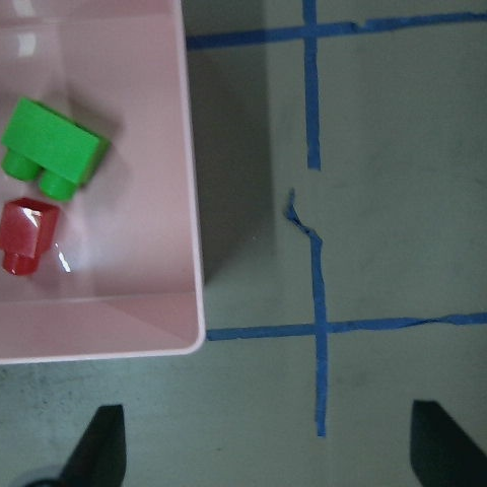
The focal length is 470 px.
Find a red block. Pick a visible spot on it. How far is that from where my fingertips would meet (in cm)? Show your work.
Where the fingertips would meet: pixel (266, 416), depth ≈ 16.0 cm
Red block: pixel (28, 220), depth ≈ 35.2 cm
Forward = object depth - fingertip depth = 35.2 - 16.0 = 19.2 cm
Right of the fingertips ≈ -16.5 cm
Down from the fingertips ≈ -7.5 cm
Total distance = sqrt(forward^2 + right^2 + down^2) = sqrt(19.2^2 + (-16.5)^2 + (-7.5)^2) = 26.4 cm
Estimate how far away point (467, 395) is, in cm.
40.7
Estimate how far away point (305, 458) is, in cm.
42.2
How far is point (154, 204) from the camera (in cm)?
37.9
